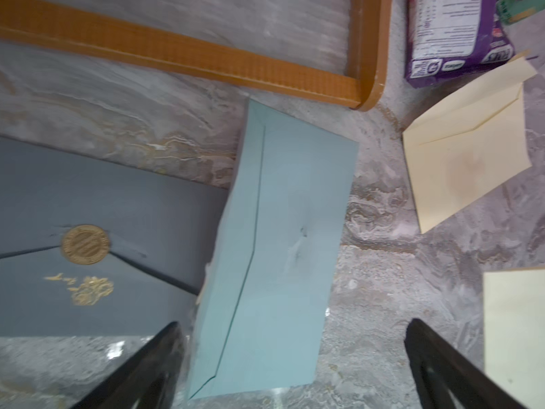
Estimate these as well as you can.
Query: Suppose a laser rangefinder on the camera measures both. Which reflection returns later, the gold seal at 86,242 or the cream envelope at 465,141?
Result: The cream envelope.
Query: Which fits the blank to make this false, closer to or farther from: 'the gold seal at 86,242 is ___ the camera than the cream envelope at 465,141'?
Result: Farther from.
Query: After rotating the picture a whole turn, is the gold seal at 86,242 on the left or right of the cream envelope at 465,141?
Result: Left.
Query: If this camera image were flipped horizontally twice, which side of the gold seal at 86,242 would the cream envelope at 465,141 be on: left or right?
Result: Right.
